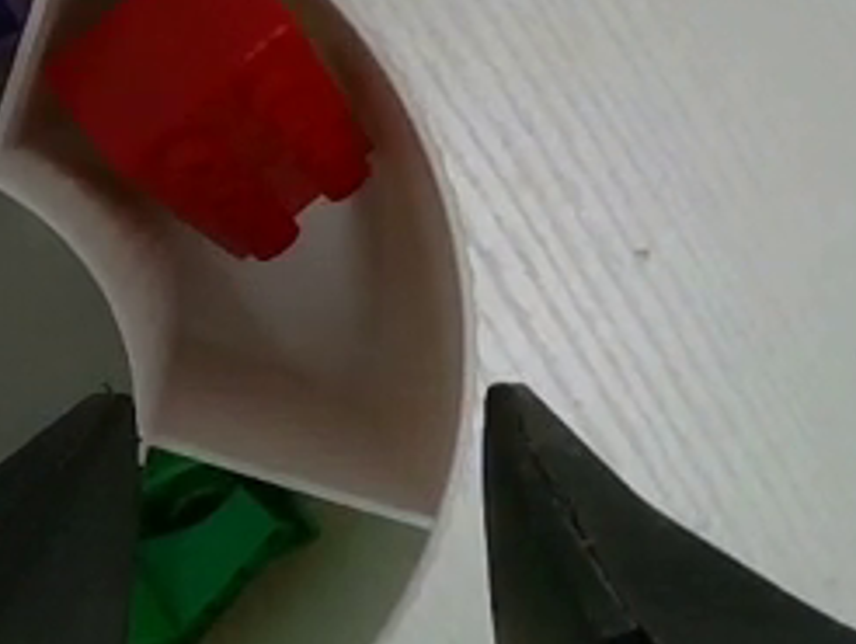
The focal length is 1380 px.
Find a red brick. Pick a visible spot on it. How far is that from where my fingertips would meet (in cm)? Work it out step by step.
Where the fingertips would meet: pixel (310, 421), depth ≈ 14.9 cm
Red brick: pixel (217, 95), depth ≈ 18.6 cm
Ahead = object depth − fingertip depth = 18.6 − 14.9 = 3.7 cm
Right of the fingertips ≈ -1.4 cm
Down from the fingertips ≈ -3.9 cm
Straight-line distance = √(ahead² + right² + down²) = √(3.7² + (-1.4)² + (-3.9)²) = 5.6 cm
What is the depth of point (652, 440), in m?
0.295
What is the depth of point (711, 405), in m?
0.296
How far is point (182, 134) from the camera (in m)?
0.187
